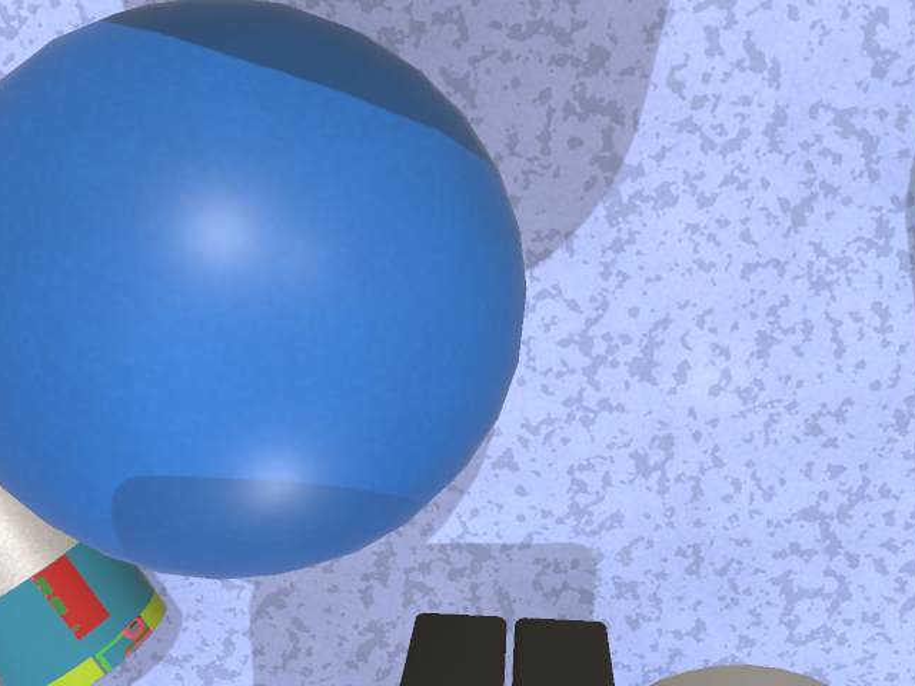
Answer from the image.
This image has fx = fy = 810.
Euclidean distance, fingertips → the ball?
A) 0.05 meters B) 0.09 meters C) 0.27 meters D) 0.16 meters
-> A)
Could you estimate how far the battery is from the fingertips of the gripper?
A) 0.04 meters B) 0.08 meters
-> B)
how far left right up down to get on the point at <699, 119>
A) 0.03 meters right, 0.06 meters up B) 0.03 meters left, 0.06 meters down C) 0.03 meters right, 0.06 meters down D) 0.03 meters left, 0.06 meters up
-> A)
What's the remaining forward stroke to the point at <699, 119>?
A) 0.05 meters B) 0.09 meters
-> A)
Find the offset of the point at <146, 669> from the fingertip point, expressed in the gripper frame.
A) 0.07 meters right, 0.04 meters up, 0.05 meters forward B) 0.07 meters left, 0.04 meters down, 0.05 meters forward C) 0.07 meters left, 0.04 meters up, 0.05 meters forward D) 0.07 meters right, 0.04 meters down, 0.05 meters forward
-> B)
